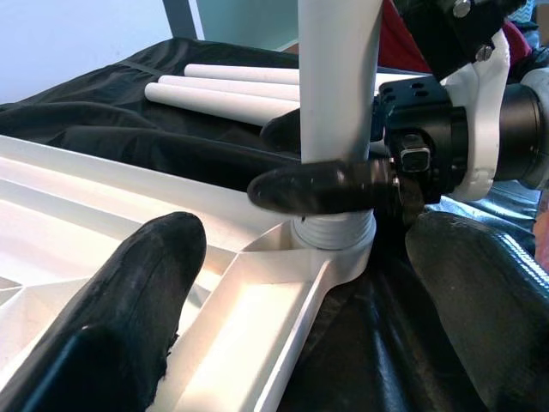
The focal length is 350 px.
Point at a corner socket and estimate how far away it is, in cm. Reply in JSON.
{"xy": [334, 236], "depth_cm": 20.5}
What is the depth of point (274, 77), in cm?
40.9
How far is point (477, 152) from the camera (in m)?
0.158
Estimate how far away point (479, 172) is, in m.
0.162
